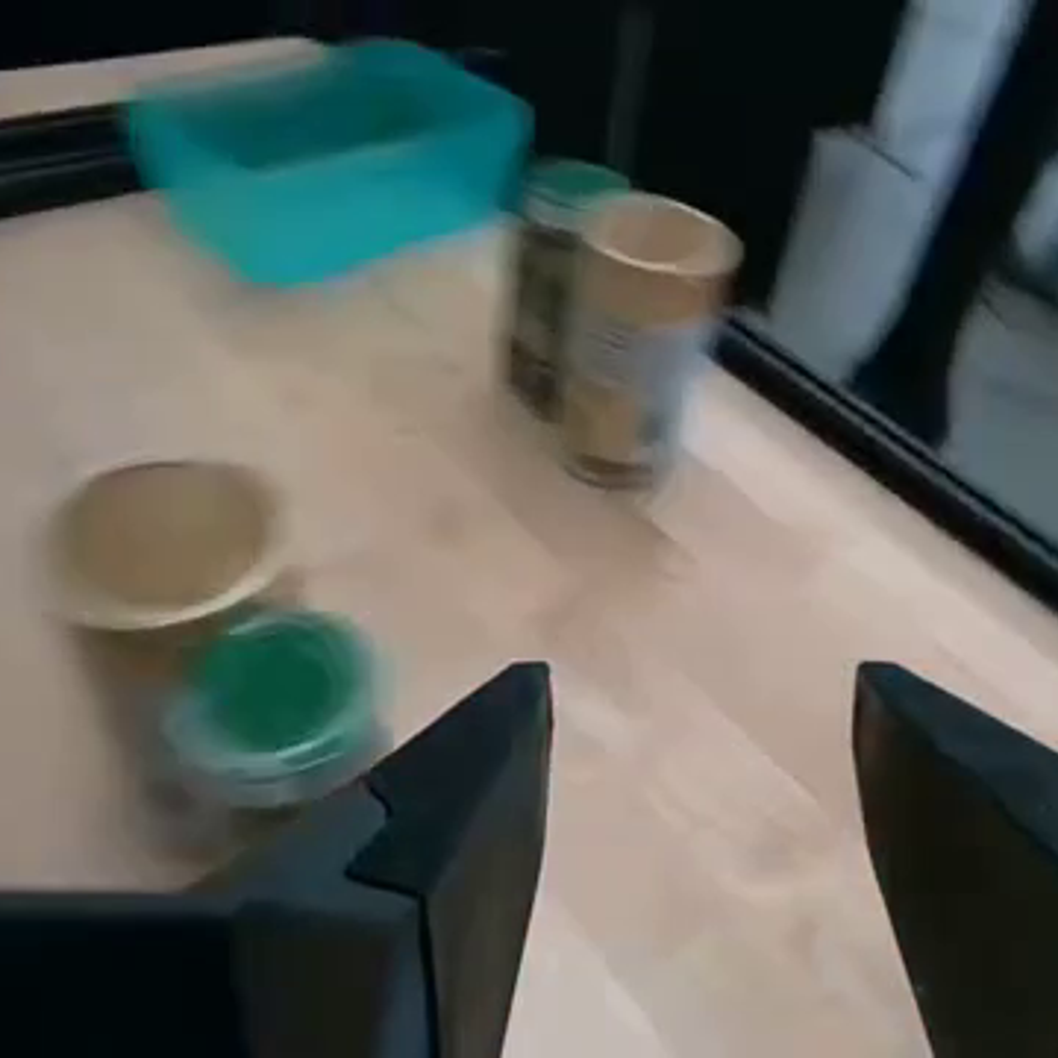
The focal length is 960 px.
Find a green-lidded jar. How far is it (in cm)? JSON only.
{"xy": [568, 186], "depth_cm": 39.7}
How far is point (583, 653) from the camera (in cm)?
36.1
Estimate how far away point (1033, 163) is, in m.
1.531
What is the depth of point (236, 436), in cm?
41.7
